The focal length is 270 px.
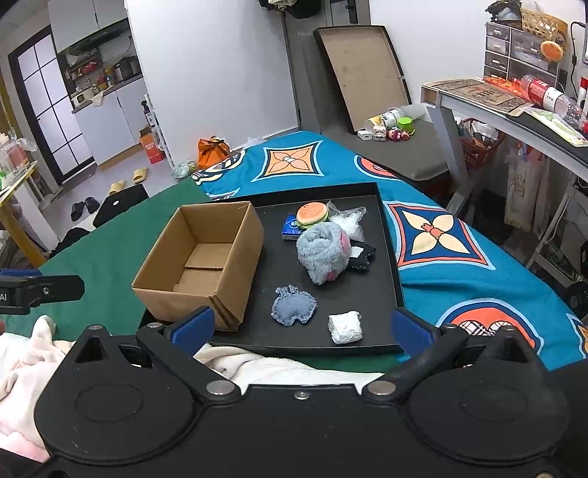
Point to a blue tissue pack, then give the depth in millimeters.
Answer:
(291, 228), 501 millimeters

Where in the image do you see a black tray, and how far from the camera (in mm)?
(390, 265), 435 mm

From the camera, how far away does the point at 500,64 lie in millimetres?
456

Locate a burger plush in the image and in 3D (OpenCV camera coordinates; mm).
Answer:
(311, 215), at (16, -45, 469)

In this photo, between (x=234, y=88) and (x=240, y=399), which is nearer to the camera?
(x=240, y=399)

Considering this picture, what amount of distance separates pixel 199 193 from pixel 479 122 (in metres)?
0.870

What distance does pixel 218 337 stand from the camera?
1.248 ft

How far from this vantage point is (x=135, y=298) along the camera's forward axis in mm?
469

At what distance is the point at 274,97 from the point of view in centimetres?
166.2

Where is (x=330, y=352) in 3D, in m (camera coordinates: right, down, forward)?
(0.036, 0.142, 0.332)

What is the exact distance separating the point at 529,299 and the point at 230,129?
1788mm

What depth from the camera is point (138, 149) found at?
229.7 centimetres

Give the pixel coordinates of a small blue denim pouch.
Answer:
(294, 306)

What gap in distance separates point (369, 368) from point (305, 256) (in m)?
0.186

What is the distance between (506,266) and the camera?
387mm

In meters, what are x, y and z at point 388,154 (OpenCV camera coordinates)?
(0.251, -0.254, 0.747)

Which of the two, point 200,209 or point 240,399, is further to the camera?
point 200,209

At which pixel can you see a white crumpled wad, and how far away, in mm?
[344,327], 344 mm

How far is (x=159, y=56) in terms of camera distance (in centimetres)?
113.9

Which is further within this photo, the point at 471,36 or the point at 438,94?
the point at 471,36

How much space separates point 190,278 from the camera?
46.8 cm

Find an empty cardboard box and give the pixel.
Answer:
(205, 257)

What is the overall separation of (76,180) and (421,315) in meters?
3.384
